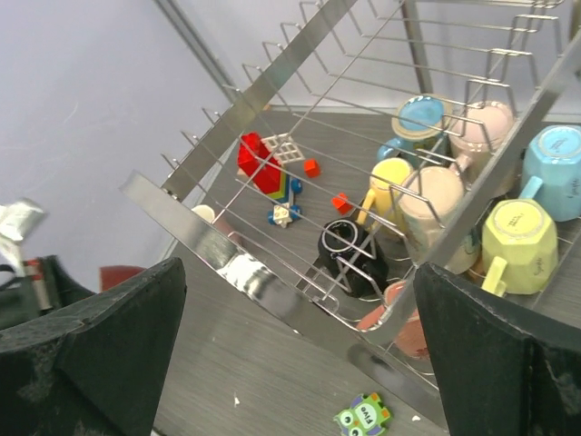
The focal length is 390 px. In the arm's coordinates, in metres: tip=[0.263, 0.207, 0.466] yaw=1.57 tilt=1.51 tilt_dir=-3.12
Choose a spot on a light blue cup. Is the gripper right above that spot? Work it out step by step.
Light blue cup: pixel (561, 154)
Where the gripper would land: (374, 351)
Error right in the image ≈ 0.197 m
Error up in the image ≈ 0.245 m
Image right, in the arm's axes = (cos(yaw), sin(yaw)) = (cos(1.57), sin(1.57)) = (0.001, 1.000)
Image up, in the arm's axes = (-sin(yaw), cos(yaw)) = (-1.000, 0.001)
Move = error right · image right + error up · image up = 0.197 · (0.001, 1.000) + 0.245 · (-1.000, 0.001) = (-0.245, 0.197) m
New position = tip + move = (0.263, 0.207) + (-0.245, 0.197) = (0.018, 0.404) m
Distance to move = √((-0.245)² + 0.197²) = 0.314 m
Lined up (within 0.02 m)? 0.314 ≥ 0.02, so no
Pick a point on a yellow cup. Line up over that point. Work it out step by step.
Yellow cup: pixel (521, 229)
Where the gripper would land: (374, 351)
Error right in the image ≈ 0.131 m
Error up in the image ≈ 0.165 m
Image right, in the arm's axes = (cos(yaw), sin(yaw)) = (cos(1.57), sin(1.57)) = (0.001, 1.000)
Image up, in the arm's axes = (-sin(yaw), cos(yaw)) = (-1.000, 0.001)
Move = error right · image right + error up · image up = 0.131 · (0.001, 1.000) + 0.165 · (-1.000, 0.001) = (-0.165, 0.131) m
New position = tip + move = (0.263, 0.207) + (-0.165, 0.131) = (0.098, 0.338) m
Distance to move = √((-0.165)² + 0.131²) = 0.211 m
Lined up before the move (within 0.02 m)? 0.211 ≥ 0.02, so no
